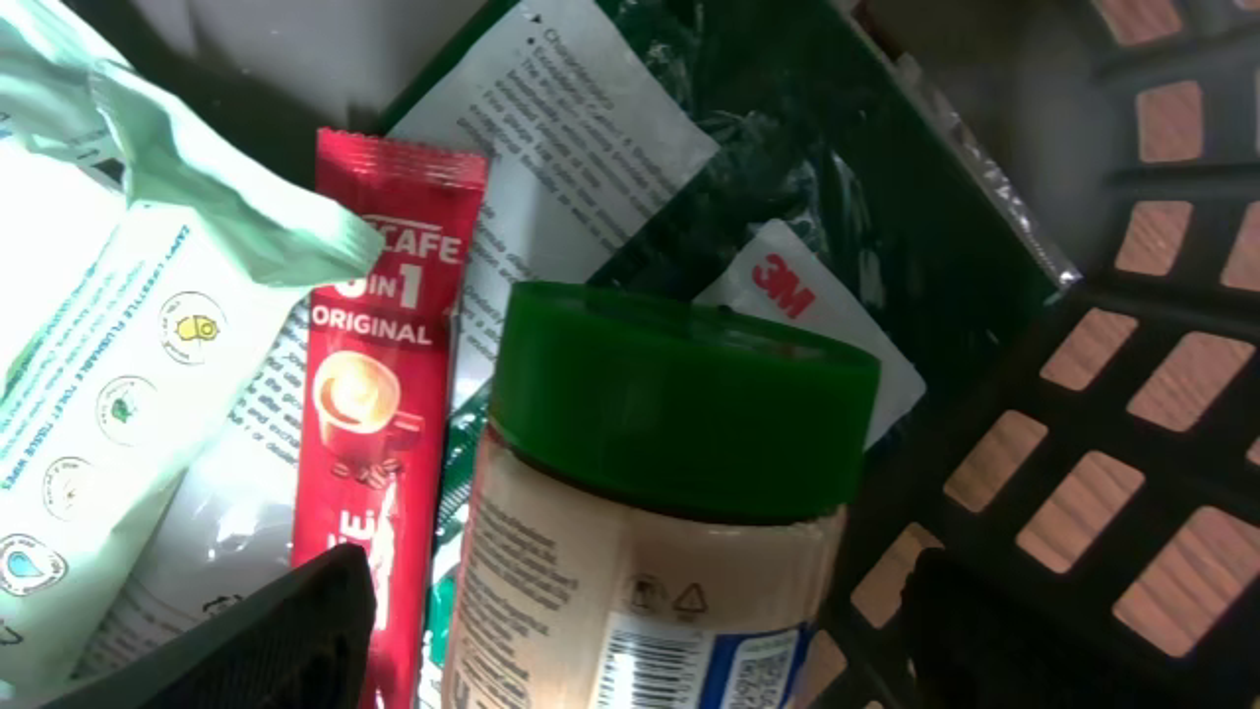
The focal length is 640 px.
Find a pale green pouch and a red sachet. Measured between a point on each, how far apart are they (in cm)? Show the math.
Pale green pouch: at (138, 365), depth ≈ 11.3 cm
Red sachet: at (408, 186), depth ≈ 12.3 cm
Gap in the image plane ≈ 5.7 cm
Depth gap = 12.3 - 11.3 = 1.0 cm
Total distance = √(gap in the image plane² + depth gap²) = √(5.7² + 1.0²) = 5.8 cm
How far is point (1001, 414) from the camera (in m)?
0.157
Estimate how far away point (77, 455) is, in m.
0.116
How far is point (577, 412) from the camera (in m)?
0.089
